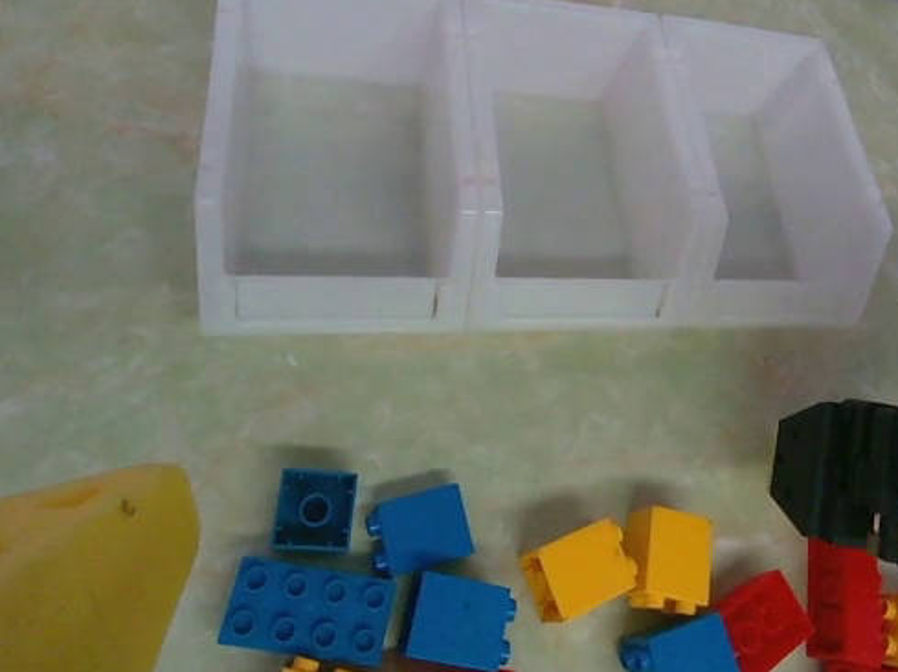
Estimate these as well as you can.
In a Ken Burns effect going from the yellow brick at (577, 571) to the blue brick at (296, 610), does the view drift left or right? left
To crop the yellow brick at (577, 571) out of this picture while leaving the blue brick at (296, 610) in, which edge, right or left, should the crop come from? right
